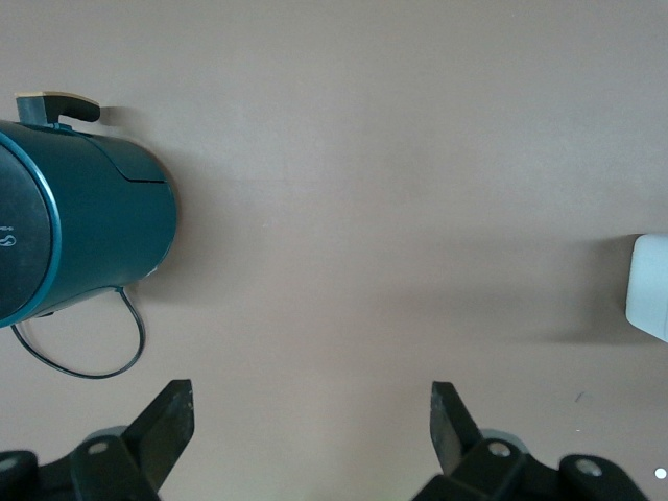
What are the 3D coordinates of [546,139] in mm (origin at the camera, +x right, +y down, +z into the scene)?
(306, -169, 587)

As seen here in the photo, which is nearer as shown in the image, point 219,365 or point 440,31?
point 440,31

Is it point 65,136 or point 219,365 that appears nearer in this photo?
point 65,136

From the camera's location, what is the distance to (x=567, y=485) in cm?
9.4

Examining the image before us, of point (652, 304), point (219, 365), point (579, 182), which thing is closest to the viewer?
point (652, 304)

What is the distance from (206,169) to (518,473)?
607 mm

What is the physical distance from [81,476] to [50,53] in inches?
28.72

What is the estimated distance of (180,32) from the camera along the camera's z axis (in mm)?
594

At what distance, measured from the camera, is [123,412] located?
2.258ft

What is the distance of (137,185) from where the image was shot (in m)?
0.530

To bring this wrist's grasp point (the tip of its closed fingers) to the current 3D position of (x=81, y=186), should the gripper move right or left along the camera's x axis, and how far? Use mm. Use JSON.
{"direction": "left", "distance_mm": 261}

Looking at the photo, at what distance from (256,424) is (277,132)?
1.564 ft

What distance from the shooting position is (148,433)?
11.6cm

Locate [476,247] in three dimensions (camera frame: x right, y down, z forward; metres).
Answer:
(0.212, -0.011, 0.615)

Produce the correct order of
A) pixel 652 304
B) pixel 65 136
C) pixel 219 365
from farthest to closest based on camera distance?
pixel 219 365 > pixel 652 304 > pixel 65 136

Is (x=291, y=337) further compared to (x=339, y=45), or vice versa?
(x=291, y=337)

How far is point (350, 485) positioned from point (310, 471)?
0.072m

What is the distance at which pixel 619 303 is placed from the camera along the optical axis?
0.614 metres

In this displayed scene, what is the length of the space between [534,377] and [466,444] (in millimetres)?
608

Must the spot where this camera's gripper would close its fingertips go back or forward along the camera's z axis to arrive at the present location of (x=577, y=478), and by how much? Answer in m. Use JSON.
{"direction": "back", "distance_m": 0.072}

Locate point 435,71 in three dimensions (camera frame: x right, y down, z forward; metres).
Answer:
(0.142, -0.265, 0.582)

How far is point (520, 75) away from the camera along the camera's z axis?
0.576 m

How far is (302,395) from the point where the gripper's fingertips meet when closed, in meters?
0.530

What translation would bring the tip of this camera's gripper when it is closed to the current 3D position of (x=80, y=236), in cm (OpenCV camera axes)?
(-25.5, -8.1, 25.1)

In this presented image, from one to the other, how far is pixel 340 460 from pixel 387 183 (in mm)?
465

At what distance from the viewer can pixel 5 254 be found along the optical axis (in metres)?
0.388

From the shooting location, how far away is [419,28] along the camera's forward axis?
574 millimetres
